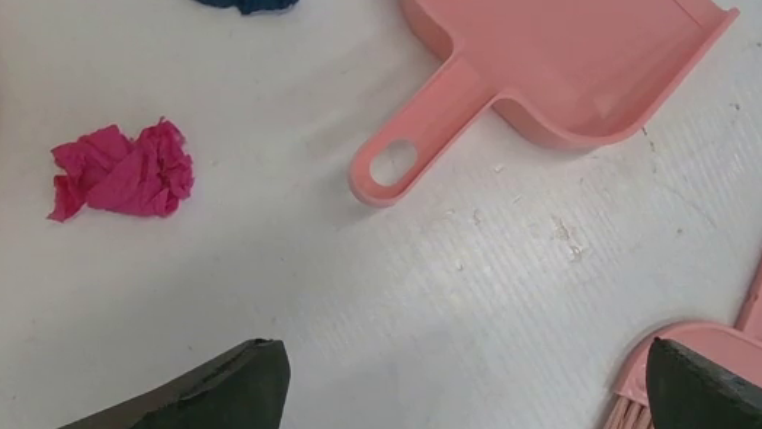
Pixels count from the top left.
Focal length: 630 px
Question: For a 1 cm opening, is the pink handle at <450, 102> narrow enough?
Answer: No.

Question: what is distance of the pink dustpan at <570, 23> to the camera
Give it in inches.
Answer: 12.3 in.

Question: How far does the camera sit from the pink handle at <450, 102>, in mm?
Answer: 274 mm.

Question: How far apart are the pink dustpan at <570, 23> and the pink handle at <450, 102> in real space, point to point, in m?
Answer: 0.085 m.

